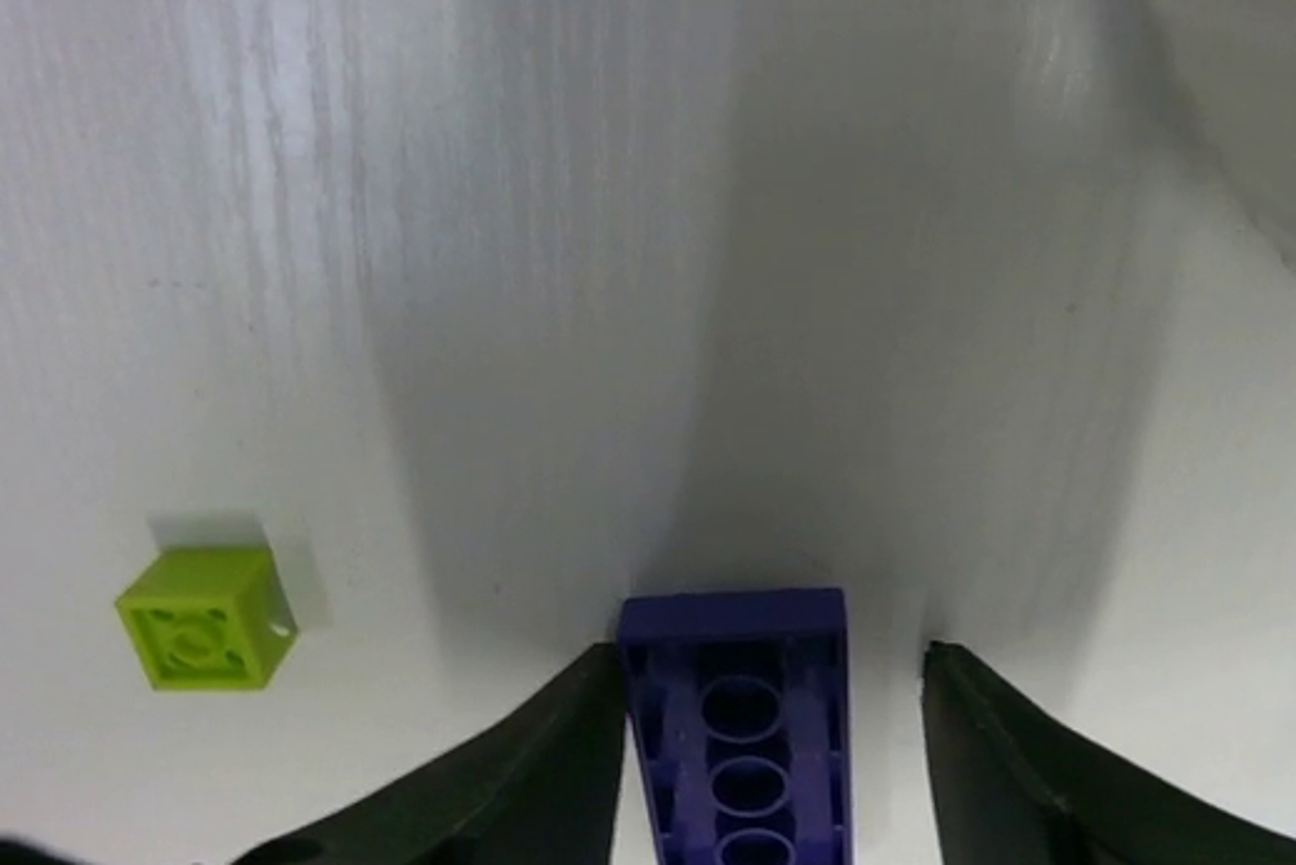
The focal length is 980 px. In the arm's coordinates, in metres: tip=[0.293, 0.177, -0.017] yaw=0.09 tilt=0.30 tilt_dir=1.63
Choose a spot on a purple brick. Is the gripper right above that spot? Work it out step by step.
Purple brick: pixel (736, 671)
Where the gripper would land: (772, 663)
Offset right in the picture ≈ -0.004 m
Offset up in the picture ≈ 0.006 m
Picture right, in the arm's axes = (cos(yaw), sin(yaw)) = (cos(0.09), sin(0.09)) = (0.996, 0.090)
Picture up, in the arm's axes = (-sin(yaw), cos(yaw)) = (-0.090, 0.996)
Move = offset right · picture right + offset up · picture up = -0.004 · (0.996, 0.090) + 0.006 · (-0.090, 0.996) = (-0.005, 0.006) m
Target = tip + move = (0.293, 0.177) + (-0.005, 0.006) = (0.288, 0.183) m
Length of the move = √((-0.005)² + 0.006²) = 0.008 m
Lined up (within 0.02 m)? 0.008 < 0.02, so yes
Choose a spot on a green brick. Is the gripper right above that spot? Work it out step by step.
Green brick: pixel (205, 614)
Where the gripper would land: (772, 663)
Offset right in the picture ≈ -0.077 m
Offset up in the picture ≈ 0.016 m
Picture right, in the arm's axes = (cos(yaw), sin(yaw)) = (cos(0.09), sin(0.09)) = (0.996, 0.090)
Picture up, in the arm's axes = (-sin(yaw), cos(yaw)) = (-0.090, 0.996)
Move = offset right · picture right + offset up · picture up = -0.077 · (0.996, 0.090) + 0.016 · (-0.090, 0.996) = (-0.078, 0.009) m
Target = tip + move = (0.293, 0.177) + (-0.078, 0.009) = (0.215, 0.186) m
Length of the move = √((-0.078)² + 0.009²) = 0.079 m
Lined up (within 0.02 m)? 0.079 ≥ 0.02, so no
